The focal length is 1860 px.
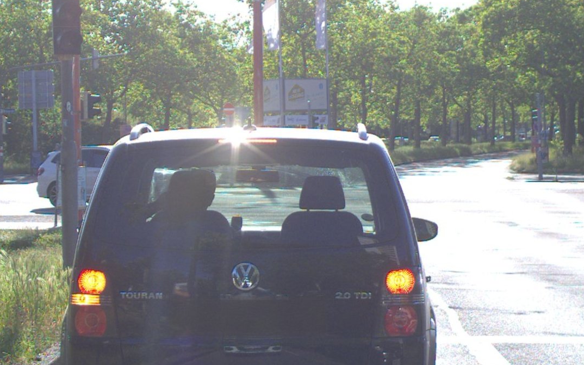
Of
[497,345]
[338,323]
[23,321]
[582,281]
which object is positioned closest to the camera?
[338,323]

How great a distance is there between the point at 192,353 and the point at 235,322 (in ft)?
0.77

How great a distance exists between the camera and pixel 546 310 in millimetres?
17927

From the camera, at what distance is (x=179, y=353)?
8.01 m

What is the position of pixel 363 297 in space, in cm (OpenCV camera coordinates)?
(30, 49, 792)

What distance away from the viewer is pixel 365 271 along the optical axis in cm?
801

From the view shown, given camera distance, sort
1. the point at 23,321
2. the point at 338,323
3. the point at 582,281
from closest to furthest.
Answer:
the point at 338,323 → the point at 23,321 → the point at 582,281

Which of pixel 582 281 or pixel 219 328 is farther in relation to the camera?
pixel 582 281

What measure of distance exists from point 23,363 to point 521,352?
4.09 meters

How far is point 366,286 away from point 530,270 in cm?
1669

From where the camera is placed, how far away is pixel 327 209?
26.5 ft

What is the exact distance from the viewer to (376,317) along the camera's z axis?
7946 mm

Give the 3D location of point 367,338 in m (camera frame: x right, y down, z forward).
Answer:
(0.33, 0.67, 8.01)

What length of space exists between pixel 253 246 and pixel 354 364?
2.11m

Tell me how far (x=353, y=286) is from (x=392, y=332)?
0.26 metres

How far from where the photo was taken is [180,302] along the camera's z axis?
8044 millimetres

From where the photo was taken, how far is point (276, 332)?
8000 mm

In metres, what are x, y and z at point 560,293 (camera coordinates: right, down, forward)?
(2.91, 1.20, 20.15)

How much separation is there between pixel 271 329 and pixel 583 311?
10230 mm

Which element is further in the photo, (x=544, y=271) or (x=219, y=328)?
(x=544, y=271)

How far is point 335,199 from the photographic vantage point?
888 centimetres

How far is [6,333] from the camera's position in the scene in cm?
1309

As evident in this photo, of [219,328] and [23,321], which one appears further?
[23,321]
